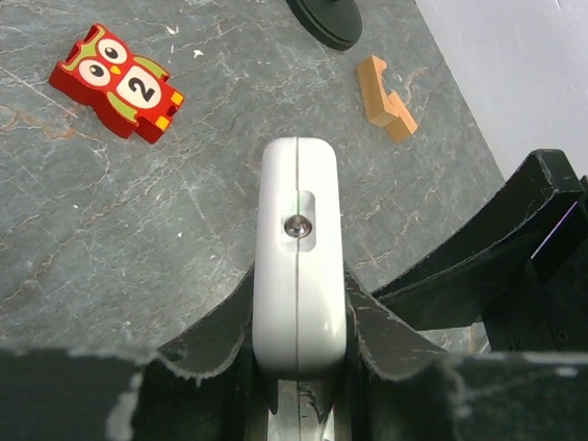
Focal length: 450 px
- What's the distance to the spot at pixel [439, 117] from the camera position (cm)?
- 62.2 cm.
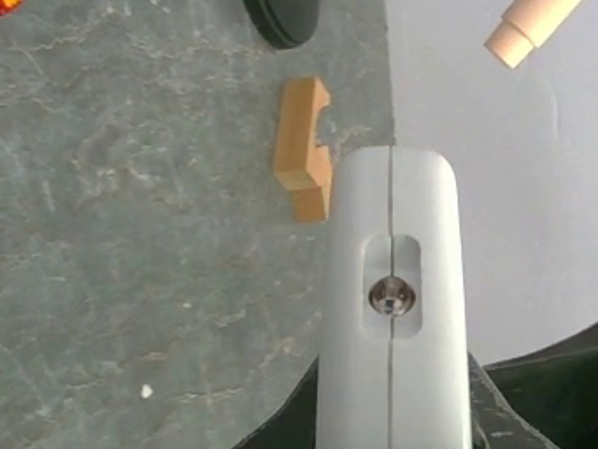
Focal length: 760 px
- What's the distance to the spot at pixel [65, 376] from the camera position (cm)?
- 31.4 cm.
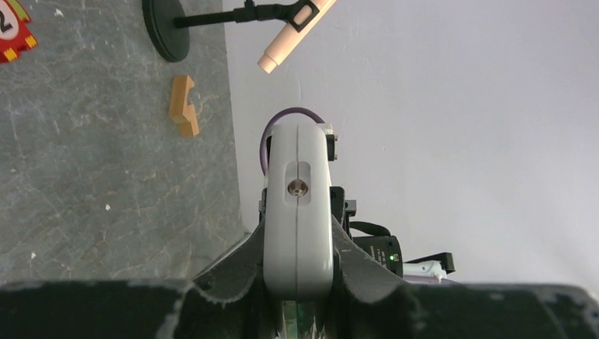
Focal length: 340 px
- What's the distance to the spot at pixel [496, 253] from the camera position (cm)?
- 82.1 cm.
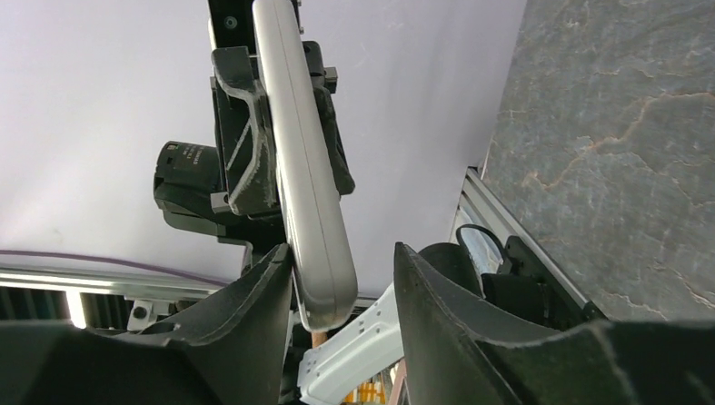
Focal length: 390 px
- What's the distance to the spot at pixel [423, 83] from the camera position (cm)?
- 61.2 cm.
